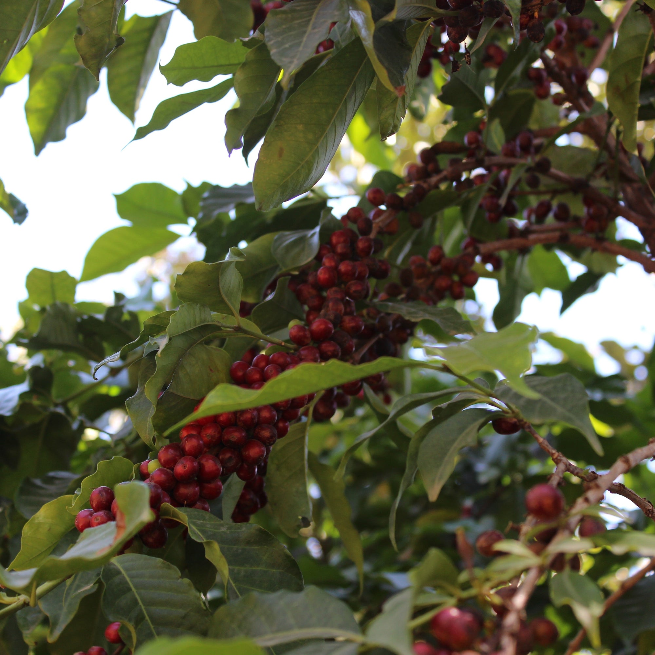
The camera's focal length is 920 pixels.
### Does the drooping leaf @ (310, 127) surpass 7 centimetres in width?
No

### I'm curious how wide the ripe coffee cherry @ (544, 501) is. Give it in cm.
Probably around 1.4 centimetres.

### Is the drooping leaf @ (310, 127) or is the green leaf @ (290, 384) the farther one from the camera?
The drooping leaf is more distant.

### what length is the green leaf @ (290, 384)
Give it in cm.
Probably 12.0 centimetres.

